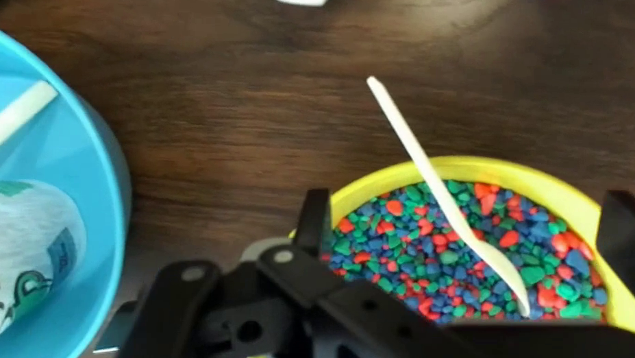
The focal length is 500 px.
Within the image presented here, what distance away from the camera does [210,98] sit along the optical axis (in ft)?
0.887

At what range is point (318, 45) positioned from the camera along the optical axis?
257 millimetres

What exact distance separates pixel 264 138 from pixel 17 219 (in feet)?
0.380

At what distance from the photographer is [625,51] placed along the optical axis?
0.235 metres

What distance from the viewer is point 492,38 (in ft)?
0.798

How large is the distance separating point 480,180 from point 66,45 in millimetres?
223

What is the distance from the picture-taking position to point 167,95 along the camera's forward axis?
0.897 ft

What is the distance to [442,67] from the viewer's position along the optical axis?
0.250 m

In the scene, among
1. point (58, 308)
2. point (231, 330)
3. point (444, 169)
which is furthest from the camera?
point (58, 308)

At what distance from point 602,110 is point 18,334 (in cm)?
31.8

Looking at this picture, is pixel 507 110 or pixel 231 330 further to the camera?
pixel 507 110

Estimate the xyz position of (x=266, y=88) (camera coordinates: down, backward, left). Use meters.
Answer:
(-0.048, -0.265, 0.026)

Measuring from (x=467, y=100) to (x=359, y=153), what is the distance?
63mm

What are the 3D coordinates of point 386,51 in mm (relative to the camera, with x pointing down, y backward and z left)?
(-65, -252, -35)

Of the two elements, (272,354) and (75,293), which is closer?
(272,354)

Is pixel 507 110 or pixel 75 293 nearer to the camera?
pixel 507 110

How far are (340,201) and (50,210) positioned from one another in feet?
0.498

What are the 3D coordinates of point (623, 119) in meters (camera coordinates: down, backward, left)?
(-0.030, -0.242, -0.157)

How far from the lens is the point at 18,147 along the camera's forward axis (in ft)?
0.945

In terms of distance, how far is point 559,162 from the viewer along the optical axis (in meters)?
0.251

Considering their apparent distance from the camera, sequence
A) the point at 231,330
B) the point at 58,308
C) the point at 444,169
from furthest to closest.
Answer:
the point at 58,308 → the point at 444,169 → the point at 231,330

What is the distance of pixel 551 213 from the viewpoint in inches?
8.54

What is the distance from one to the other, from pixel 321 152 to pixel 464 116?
0.254ft
